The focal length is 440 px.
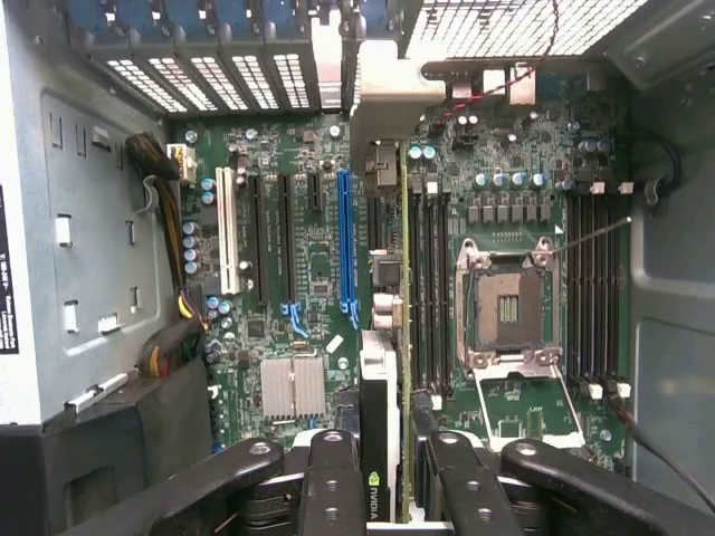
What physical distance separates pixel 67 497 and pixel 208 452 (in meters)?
0.119

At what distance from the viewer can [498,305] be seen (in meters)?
0.317

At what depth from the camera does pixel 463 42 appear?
0.252 meters

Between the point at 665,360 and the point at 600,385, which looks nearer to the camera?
the point at 665,360

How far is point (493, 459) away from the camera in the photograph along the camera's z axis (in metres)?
0.103

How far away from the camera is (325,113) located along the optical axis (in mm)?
307

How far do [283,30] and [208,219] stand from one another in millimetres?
147

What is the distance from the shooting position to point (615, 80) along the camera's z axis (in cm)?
30.1

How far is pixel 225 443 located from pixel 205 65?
25.1 centimetres

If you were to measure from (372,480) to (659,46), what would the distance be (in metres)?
0.259

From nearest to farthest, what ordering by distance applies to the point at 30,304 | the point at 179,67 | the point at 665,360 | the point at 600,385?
the point at 30,304, the point at 179,67, the point at 665,360, the point at 600,385

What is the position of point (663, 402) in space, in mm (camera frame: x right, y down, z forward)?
(207, 87, 294)

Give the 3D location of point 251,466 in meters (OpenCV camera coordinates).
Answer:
(-0.022, 0.041, 0.093)

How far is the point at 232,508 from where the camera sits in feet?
0.301

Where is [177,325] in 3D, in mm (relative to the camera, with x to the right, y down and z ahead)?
(-104, 30, 254)

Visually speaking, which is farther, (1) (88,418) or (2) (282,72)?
(2) (282,72)

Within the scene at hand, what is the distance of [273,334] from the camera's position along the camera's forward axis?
316 mm

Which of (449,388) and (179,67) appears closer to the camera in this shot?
(179,67)

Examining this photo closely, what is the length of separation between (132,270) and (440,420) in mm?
231

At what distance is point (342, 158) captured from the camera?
30.9 cm

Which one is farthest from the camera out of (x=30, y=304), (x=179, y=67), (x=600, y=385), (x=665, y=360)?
(x=600, y=385)

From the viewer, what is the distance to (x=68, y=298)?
0.633 feet

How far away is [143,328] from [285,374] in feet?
0.330
